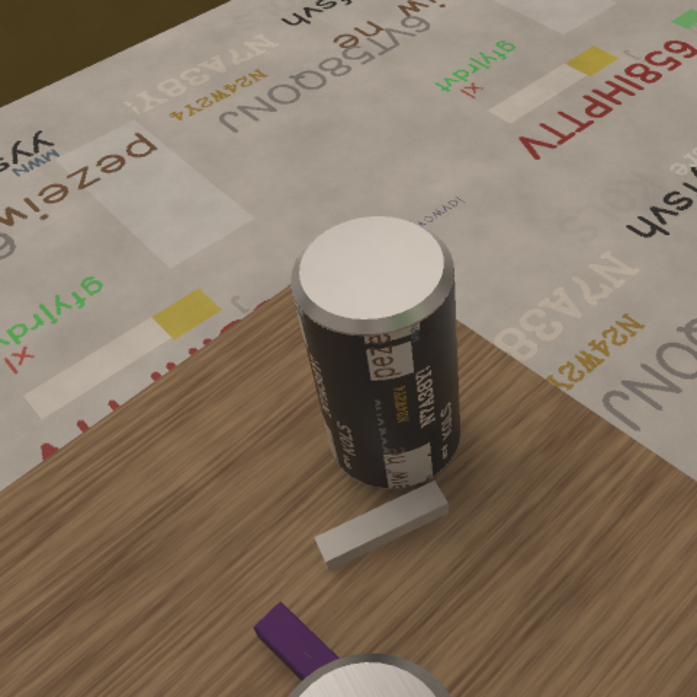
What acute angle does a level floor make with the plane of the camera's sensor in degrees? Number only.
41
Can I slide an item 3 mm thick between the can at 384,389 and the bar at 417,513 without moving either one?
Yep
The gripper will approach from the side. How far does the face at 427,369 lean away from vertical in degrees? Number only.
0
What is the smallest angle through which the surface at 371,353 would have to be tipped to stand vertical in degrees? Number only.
0
